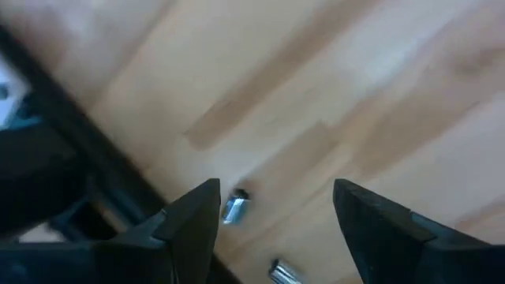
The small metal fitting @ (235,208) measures 1.3 centimeters across.
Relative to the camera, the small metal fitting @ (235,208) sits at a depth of 16.1 centimeters.
